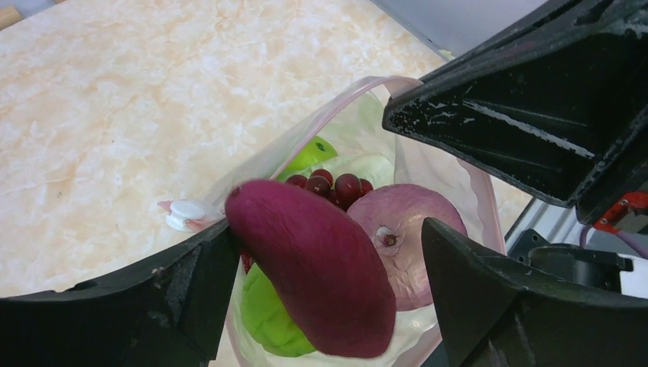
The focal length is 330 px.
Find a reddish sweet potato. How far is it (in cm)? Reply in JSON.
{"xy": [306, 244], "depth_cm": 11.9}
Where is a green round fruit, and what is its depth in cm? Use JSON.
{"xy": [268, 324], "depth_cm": 17.9}
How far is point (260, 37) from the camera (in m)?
0.519
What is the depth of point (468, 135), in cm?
13.4
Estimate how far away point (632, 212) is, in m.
0.103
